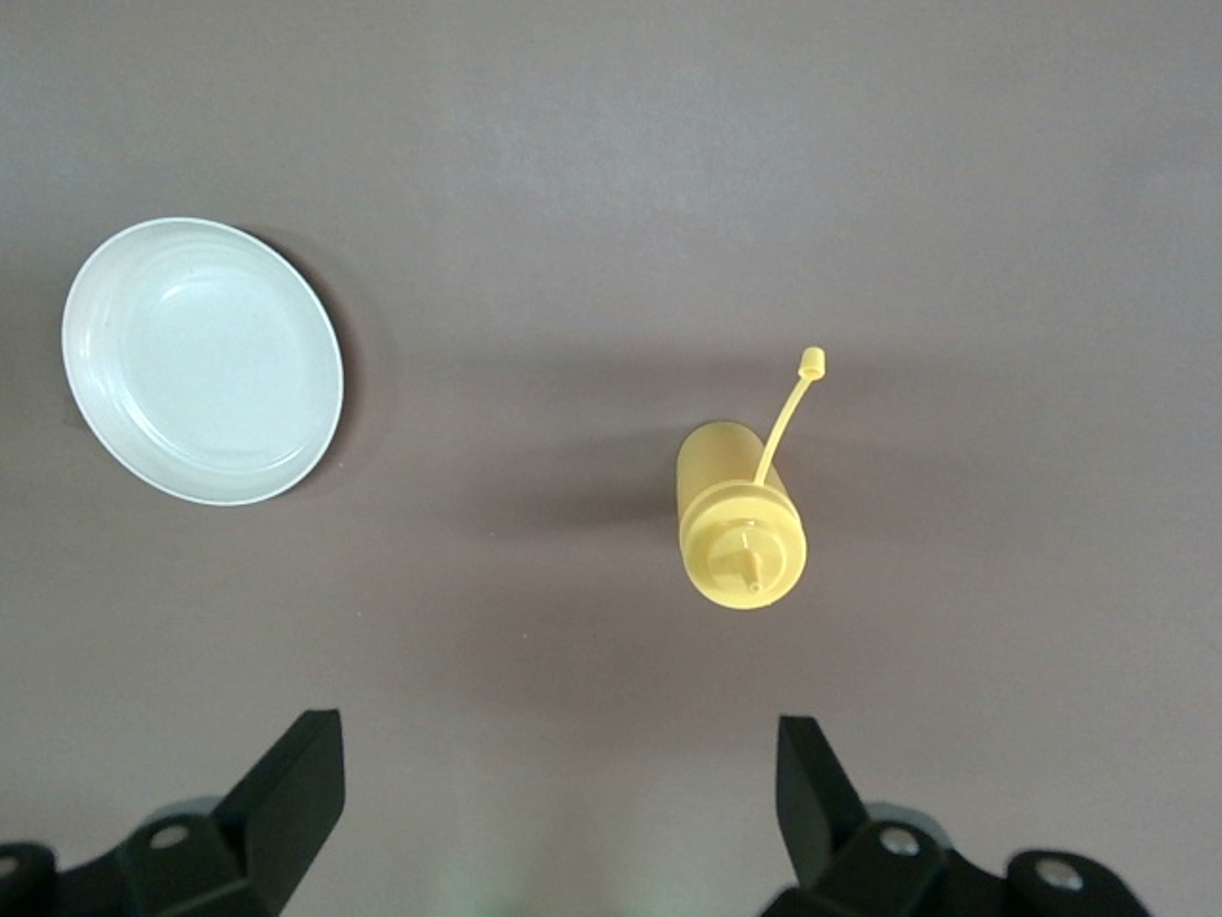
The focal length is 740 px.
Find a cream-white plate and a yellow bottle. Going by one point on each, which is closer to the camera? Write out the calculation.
Cream-white plate: pixel (201, 352), depth ≈ 52.4 cm
Yellow bottle: pixel (739, 524), depth ≈ 36.1 cm
Comparison: 36.1 < 52.4
Closer to the camera: yellow bottle
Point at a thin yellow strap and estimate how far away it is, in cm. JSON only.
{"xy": [812, 367], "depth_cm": 31.4}
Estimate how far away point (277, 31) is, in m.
0.468
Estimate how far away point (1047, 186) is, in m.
0.464
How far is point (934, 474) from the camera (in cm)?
52.0
